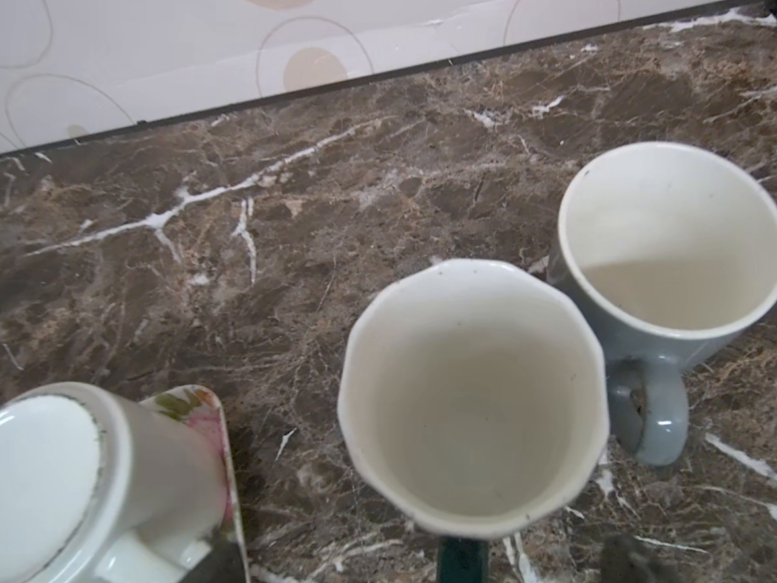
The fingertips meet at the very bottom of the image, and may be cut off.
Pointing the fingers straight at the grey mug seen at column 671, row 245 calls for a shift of 11.5cm right and 1.9cm up.
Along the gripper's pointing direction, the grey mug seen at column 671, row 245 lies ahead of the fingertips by 13.8cm.
